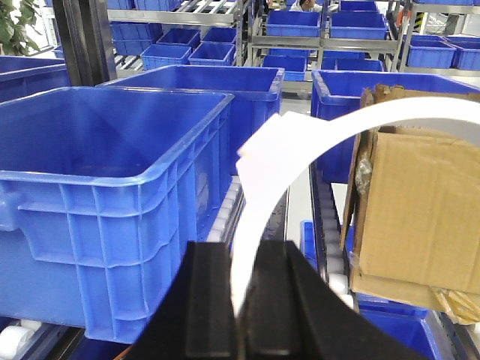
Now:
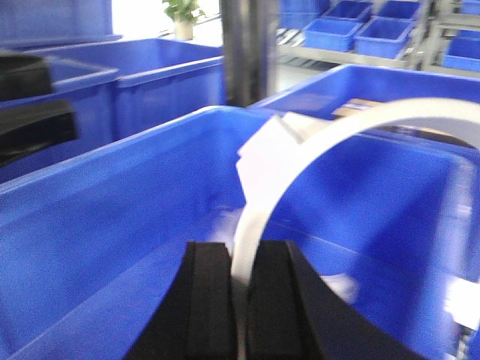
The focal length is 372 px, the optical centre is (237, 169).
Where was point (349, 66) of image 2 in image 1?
[174, 66]
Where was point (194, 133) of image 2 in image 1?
[53, 104]
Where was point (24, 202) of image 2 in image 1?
out of view
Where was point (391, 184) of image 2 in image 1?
[199, 119]
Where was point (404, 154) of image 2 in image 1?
[201, 98]
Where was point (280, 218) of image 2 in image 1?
[133, 164]
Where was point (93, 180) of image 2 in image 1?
out of view
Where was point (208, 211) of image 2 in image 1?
[74, 170]
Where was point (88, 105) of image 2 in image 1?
out of view
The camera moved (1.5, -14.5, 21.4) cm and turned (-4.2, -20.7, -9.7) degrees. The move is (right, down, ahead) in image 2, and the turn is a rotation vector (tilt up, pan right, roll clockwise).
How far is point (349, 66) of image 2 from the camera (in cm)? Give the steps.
Same point in image 1: (174, 66)
Lens distortion: small
With the camera's turn undone = (174, 66) rotated by (4.2, 20.7, 9.7) degrees = (331, 36)
Parallax in y = 36 - 66 = -30 px
Pixels from centre = 36 - 169 = -133 px
Depth = (focal length * move down - pixels from centre * move ahead) / parallax = (372 * (-14.5) - (-133) * 21.4) / (-30) = (-5394 - (-2846.2)) / (-30) = -2547.8 / (-30) = 84.9 cm
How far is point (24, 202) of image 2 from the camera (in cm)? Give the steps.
Same point in image 1: out of view, so can't triangulate
Depth by eye ≈ 31.1 cm
